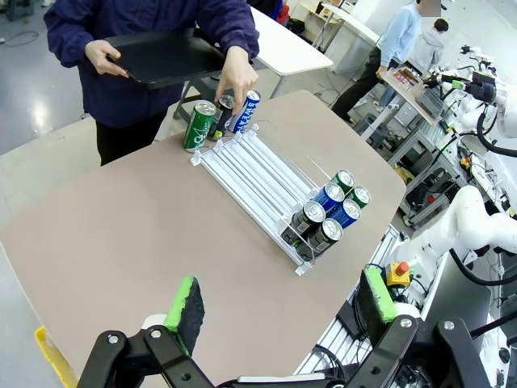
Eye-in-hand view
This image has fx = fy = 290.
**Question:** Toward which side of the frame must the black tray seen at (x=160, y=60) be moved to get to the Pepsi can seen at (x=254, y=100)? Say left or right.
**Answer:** right

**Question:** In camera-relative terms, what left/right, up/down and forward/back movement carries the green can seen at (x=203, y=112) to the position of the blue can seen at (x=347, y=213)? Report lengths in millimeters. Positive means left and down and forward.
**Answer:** [-313, 223, -15]

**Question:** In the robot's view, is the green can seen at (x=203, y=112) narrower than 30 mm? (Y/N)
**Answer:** N.

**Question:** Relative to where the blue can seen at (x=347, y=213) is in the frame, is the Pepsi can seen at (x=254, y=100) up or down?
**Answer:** up

